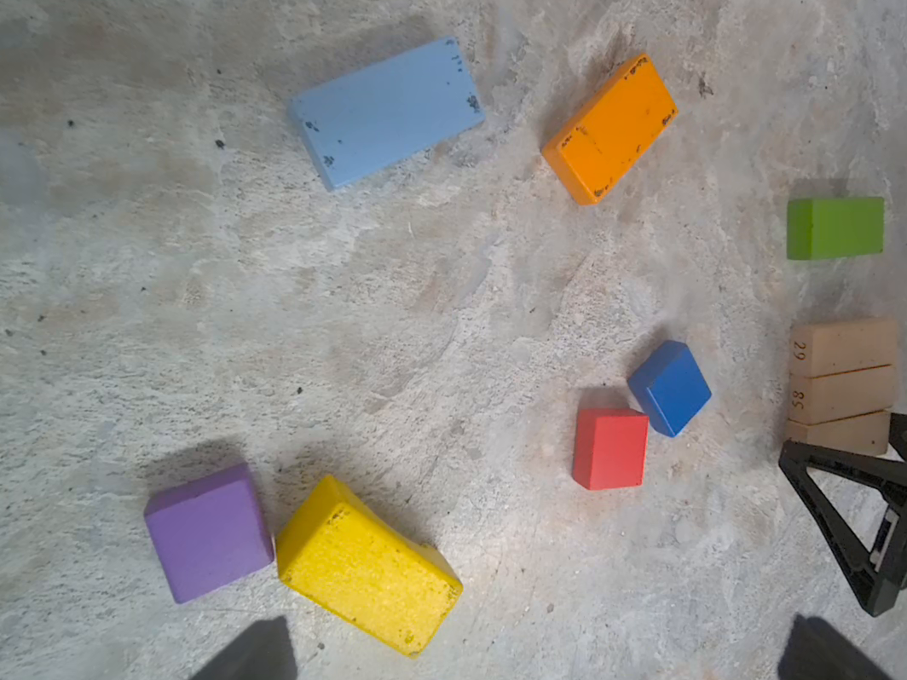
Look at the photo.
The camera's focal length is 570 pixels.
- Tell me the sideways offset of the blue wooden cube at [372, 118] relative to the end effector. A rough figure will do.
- 53mm to the left.
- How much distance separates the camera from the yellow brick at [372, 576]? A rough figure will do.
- 191mm.
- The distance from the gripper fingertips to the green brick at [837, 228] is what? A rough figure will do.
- 281mm.
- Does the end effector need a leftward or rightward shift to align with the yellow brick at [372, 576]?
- Left.
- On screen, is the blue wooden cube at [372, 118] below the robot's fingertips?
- No.
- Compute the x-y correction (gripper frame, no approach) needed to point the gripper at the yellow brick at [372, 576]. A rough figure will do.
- 54mm to the left, 69mm down.
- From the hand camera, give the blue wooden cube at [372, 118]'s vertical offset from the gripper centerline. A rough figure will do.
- 59mm up.
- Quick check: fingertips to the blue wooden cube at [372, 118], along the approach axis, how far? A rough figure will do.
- 137mm.
